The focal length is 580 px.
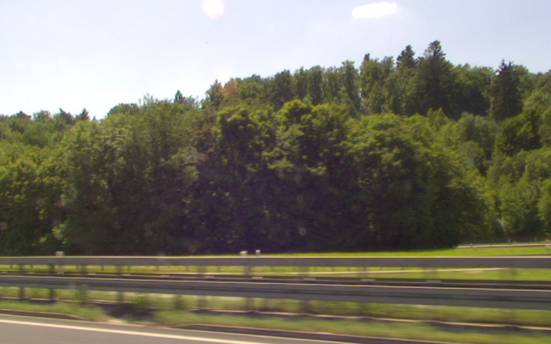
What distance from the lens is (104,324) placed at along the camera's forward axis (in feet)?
40.7

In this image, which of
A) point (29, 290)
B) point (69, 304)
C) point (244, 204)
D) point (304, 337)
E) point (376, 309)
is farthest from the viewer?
point (244, 204)

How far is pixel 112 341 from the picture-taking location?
10.1 metres

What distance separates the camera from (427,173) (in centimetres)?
5958

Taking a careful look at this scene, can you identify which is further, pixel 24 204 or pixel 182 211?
pixel 24 204

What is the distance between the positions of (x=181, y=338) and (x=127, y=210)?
46.1 m

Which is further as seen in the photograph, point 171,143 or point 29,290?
point 171,143

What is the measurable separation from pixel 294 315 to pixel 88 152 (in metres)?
47.6

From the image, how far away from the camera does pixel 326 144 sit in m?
58.5

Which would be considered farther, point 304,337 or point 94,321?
point 94,321

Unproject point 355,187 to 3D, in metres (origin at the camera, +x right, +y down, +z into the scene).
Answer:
(7.98, 1.48, 58.74)

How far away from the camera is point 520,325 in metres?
10.3

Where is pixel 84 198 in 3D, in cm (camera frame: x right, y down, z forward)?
(-1875, 248, 5670)

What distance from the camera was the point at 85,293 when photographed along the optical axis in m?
14.6

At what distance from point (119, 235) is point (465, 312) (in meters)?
49.4

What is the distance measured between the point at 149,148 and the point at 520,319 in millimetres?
50570

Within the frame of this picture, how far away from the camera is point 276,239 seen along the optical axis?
54253 millimetres

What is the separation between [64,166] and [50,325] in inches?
1989

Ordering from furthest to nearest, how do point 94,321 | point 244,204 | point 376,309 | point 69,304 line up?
1. point 244,204
2. point 69,304
3. point 94,321
4. point 376,309

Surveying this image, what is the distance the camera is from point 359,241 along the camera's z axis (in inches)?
2295

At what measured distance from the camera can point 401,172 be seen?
180ft

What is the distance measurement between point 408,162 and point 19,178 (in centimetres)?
3991

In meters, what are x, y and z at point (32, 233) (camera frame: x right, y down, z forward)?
(-25.14, 6.03, 59.08)
